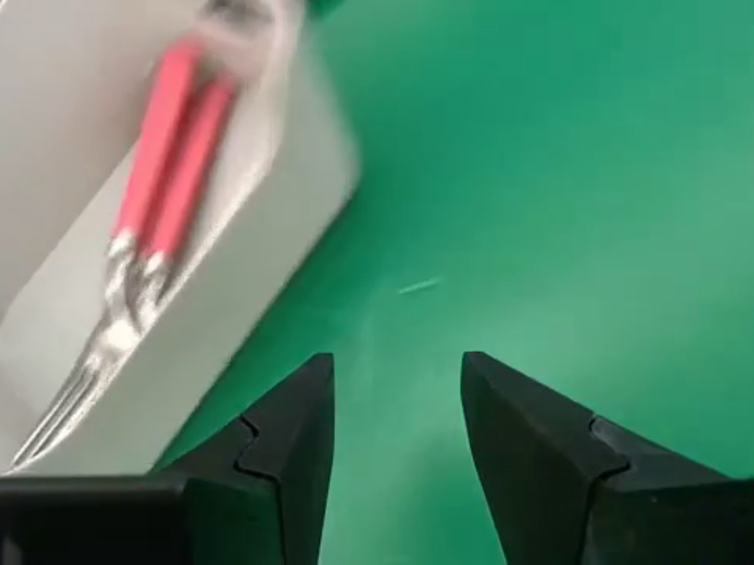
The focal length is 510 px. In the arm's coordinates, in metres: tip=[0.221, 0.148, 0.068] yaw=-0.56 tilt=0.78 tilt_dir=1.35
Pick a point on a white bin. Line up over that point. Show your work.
White bin: at (32, 269)
Where the gripper would land: (452, 419)
Error right in the image ≈ -0.216 m
Error up in the image ≈ 0.087 m
Image right, in the arm's axes = (cos(yaw), sin(yaw)) = (cos(-0.56), sin(-0.56)) = (0.847, -0.531)
Image up, in the arm's axes = (-sin(yaw), cos(yaw)) = (0.531, 0.847)
Move = error right × image right + error up × image up = -0.216 × (0.847, -0.531) + 0.087 × (0.531, 0.847) = (-0.137, 0.188) m
New position = tip + move = (0.221, 0.148) + (-0.137, 0.188) = (0.084, 0.336) m
Distance to move = √((-0.137)² + 0.188²) = 0.233 m
Lined up before the move (within 0.02 m)? 0.233 ≥ 0.02, so no
